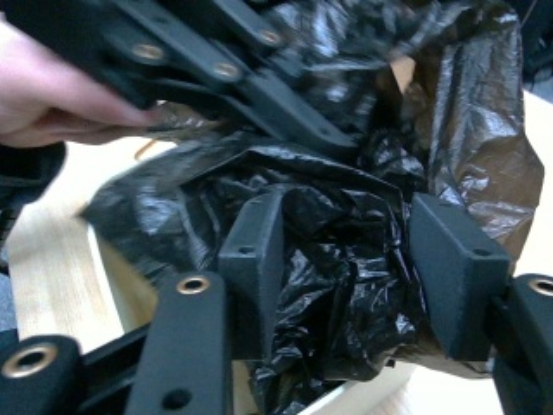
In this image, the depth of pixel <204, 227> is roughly 5 inches.
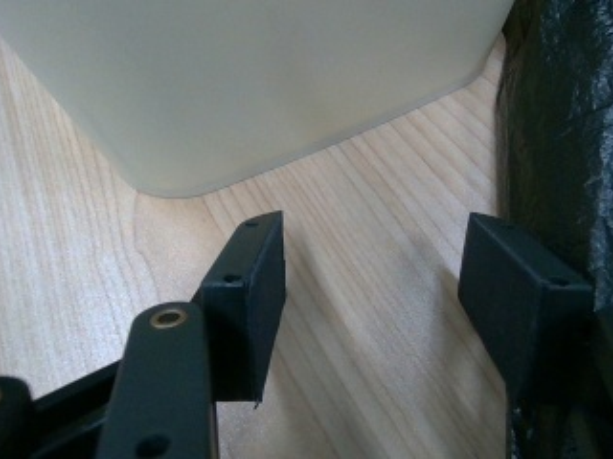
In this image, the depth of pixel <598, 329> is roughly 2 inches.
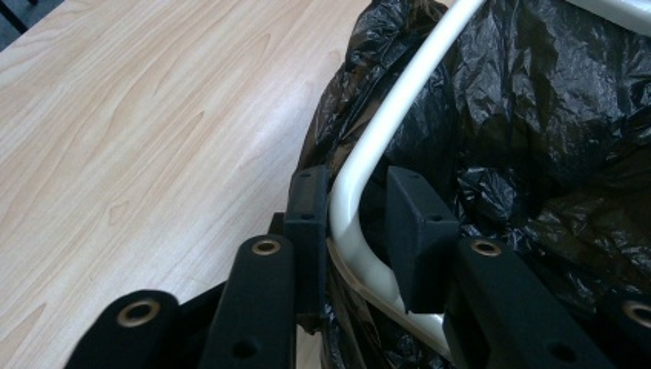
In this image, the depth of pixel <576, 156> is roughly 6 inches.
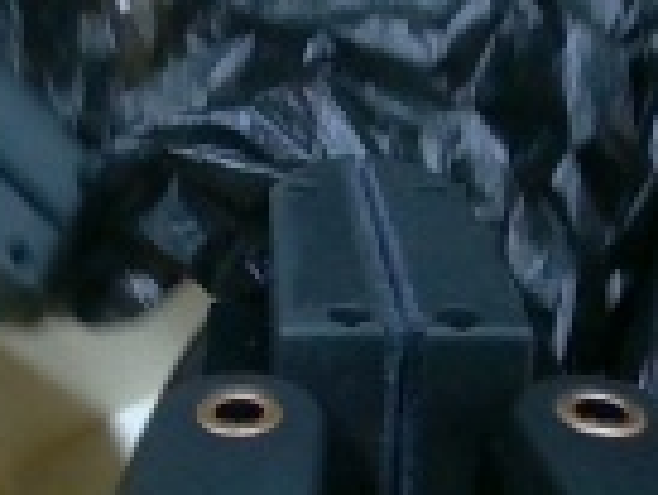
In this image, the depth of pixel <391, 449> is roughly 3 inches.
